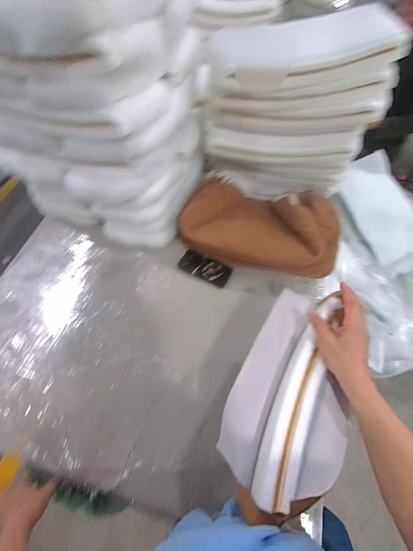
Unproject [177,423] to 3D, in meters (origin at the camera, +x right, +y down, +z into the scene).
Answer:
(-0.069, 0.348, 0.569)

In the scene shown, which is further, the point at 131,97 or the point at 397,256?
the point at 397,256

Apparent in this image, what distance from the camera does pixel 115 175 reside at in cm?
57.1

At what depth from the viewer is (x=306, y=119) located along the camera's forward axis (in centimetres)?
70.6

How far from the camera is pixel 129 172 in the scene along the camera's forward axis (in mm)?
576

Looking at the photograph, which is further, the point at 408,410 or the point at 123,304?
the point at 408,410

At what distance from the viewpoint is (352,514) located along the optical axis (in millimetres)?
944

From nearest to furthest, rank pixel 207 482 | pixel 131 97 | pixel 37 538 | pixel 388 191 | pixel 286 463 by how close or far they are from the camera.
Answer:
pixel 286 463
pixel 131 97
pixel 207 482
pixel 37 538
pixel 388 191

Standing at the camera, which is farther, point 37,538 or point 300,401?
point 37,538

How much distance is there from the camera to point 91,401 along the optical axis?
0.604 meters

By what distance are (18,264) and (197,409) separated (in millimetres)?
741

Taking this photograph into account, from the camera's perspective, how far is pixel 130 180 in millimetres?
596

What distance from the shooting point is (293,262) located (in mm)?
674

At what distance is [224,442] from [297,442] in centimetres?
12.6

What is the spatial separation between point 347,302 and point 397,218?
1.071 m

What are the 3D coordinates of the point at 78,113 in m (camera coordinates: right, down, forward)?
(-0.242, -0.307, 0.458)

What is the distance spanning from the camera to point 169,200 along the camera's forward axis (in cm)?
73.5

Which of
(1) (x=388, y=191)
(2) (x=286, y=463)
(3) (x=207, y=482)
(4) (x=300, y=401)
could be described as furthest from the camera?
(1) (x=388, y=191)

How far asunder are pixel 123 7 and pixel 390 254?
55.54 inches

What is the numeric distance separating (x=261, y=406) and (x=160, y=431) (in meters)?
0.276

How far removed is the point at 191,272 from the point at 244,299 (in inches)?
7.38

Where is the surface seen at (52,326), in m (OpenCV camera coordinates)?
(-0.447, 0.148, 0.699)

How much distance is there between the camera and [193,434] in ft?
1.830
